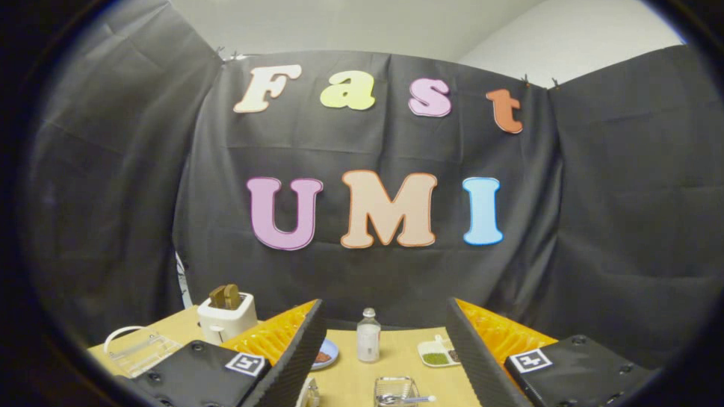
Query: Which one is farther, camera-wise: the small bottle near x=368, y=335 or the spot at x=415, y=252?
Result: The spot at x=415, y=252
Query: Which one is farther, camera-wise: the spot at x=339, y=284 or the toaster near x=228, y=317?
Result: The spot at x=339, y=284
Query: Which one is farther, camera-wise: the spot at x=536, y=147 or the spot at x=217, y=314?
Result: The spot at x=536, y=147
Query: From this vantage point, how far off is the spot at x=392, y=119?
Result: About 1004 mm
Query: Can you tell how far the spot at x=398, y=92 is from the camera?
Result: About 1034 mm
Query: Tell me the distance between the spot at x=217, y=314 and the spot at x=518, y=181.
Result: About 1255 mm
Query: Give me the range from the camera to the spot at x=518, y=181.
Result: About 954 mm
